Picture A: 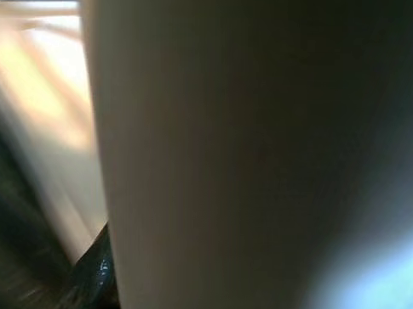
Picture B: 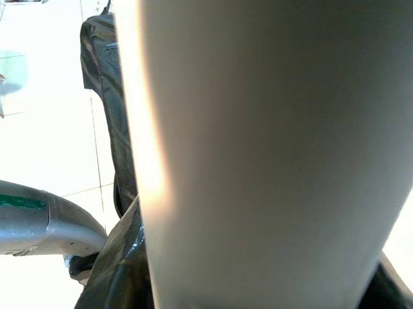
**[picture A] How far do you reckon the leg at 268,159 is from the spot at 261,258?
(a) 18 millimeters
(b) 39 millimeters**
a

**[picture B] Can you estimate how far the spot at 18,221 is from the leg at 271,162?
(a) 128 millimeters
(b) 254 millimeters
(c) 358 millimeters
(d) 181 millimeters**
c

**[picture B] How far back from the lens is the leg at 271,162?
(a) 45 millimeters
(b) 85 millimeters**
a

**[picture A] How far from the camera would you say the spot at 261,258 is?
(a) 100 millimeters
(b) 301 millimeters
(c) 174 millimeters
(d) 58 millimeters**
d

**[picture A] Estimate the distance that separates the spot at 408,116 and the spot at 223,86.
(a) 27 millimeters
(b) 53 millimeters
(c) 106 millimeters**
a

